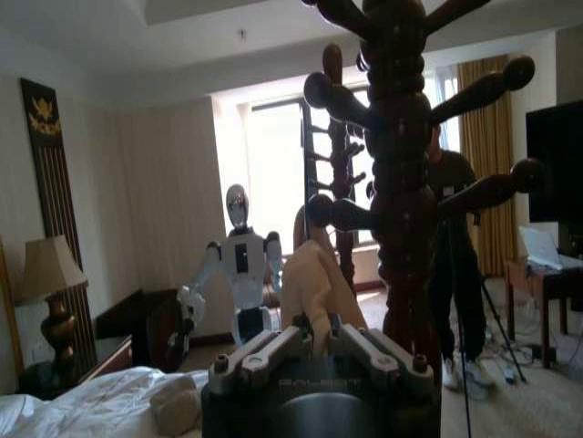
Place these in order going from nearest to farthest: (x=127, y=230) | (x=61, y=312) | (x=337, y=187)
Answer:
1. (x=337, y=187)
2. (x=61, y=312)
3. (x=127, y=230)

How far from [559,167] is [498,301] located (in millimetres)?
1255

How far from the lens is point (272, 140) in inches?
186.27

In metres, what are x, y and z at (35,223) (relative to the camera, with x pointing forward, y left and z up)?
(2.366, 2.083, 0.012)

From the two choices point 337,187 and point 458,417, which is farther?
point 458,417

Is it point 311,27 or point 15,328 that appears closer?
point 15,328

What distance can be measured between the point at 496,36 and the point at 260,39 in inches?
104.25

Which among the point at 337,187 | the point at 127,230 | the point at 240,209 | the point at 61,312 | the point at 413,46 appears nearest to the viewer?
the point at 413,46

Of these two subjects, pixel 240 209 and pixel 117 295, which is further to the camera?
pixel 117 295

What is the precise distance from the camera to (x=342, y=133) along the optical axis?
1.266 m

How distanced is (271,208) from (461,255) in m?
3.071

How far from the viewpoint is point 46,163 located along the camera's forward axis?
98.68 inches

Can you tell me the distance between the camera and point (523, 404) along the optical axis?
7.085ft

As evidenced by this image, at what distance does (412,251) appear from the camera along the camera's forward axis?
0.388 meters

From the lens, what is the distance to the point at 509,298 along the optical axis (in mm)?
2711

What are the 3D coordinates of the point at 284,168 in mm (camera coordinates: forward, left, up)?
(4737, 156, 678)

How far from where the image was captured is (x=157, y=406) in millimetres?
1472

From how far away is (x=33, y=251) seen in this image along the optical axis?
6.913 feet

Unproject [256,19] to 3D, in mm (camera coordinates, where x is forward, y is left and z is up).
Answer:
(2670, 345, 1393)

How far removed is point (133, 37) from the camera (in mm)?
2603

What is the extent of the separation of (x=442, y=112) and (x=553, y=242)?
292.1cm

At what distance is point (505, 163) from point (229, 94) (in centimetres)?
373.5

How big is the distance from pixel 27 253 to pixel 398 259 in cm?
266.8
